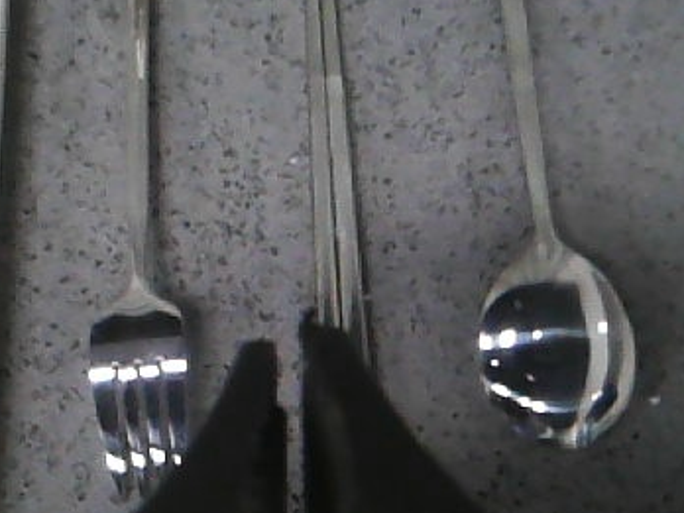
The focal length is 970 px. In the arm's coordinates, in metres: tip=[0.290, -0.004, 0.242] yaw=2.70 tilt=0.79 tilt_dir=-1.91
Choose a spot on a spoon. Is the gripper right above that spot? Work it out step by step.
Spoon: at (555, 333)
Where the gripper would land: (357, 496)
Gap right in the picture ~ 0.050 m
Gap up in the picture ~ 0.036 m
Picture right, in the arm's axes = (cos(yaw), sin(yaw)) = (cos(2.70), sin(2.70)) = (-0.904, 0.427)
Picture up, in the arm's axes = (-sin(yaw), cos(yaw)) = (-0.427, -0.904)
Move = gap right * picture right + gap up * picture up = 0.050 * (-0.904, 0.427) + 0.036 * (-0.427, -0.904) = (-0.061, -0.011) m
Goal = tip + move = (0.290, -0.004) + (-0.061, -0.011) = (0.229, -0.015) m
Length of the move = sqrt((-0.061)**2 + (-0.011)**2) = 0.062 m
Lined up (within 0.02 m)? 0.062 >= 0.02, so no
